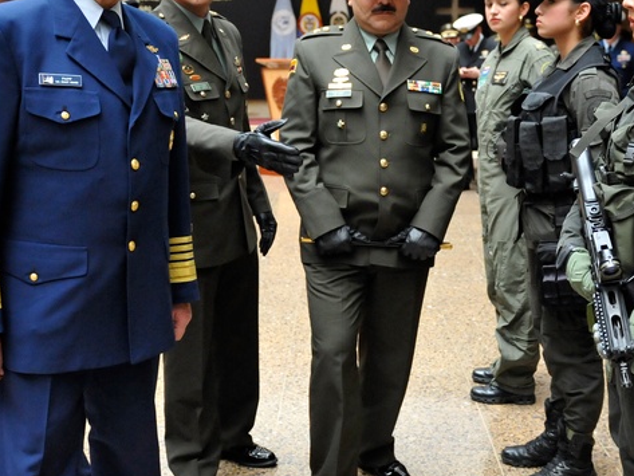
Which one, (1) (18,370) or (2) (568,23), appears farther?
(2) (568,23)

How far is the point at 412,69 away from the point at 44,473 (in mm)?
1555

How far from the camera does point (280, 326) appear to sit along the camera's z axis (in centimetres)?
465

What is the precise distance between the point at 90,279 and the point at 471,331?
289 centimetres

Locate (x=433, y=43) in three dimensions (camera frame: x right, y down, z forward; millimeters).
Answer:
(376, -622, 2755)

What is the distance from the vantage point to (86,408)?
2186 millimetres

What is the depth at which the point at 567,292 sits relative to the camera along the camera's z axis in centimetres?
233

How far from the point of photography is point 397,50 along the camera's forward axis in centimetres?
270

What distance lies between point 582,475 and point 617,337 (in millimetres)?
1056

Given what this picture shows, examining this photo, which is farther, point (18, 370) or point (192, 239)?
point (192, 239)

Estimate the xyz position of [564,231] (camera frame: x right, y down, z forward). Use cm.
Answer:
(63, -2, 216)

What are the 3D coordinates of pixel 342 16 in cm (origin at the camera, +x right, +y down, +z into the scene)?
(38, -317, 1247)

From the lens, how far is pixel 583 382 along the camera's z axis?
108 inches

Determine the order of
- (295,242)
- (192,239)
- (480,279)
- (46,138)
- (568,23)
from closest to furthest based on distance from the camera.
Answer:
(46,138) → (192,239) → (568,23) → (480,279) → (295,242)

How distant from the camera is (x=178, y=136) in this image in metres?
2.26

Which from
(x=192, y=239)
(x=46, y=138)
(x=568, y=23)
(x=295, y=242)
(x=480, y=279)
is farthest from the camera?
(x=295, y=242)

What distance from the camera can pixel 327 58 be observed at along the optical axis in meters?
2.67

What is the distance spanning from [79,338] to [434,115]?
52.4 inches

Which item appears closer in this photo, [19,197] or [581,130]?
[19,197]

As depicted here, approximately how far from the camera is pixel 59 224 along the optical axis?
1.92 m

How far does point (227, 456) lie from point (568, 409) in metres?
1.22

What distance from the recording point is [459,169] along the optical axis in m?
2.71

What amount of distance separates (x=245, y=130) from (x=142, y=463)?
119 centimetres
